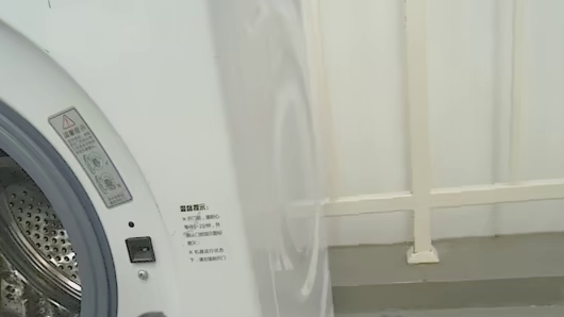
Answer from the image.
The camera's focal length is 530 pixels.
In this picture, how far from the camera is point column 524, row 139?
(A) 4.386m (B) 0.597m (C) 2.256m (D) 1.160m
(D)

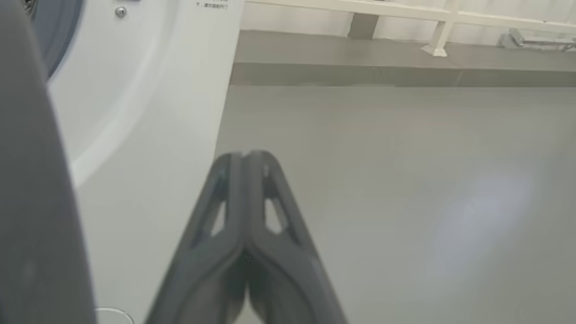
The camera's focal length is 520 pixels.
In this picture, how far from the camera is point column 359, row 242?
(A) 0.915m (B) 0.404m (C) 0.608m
(A)

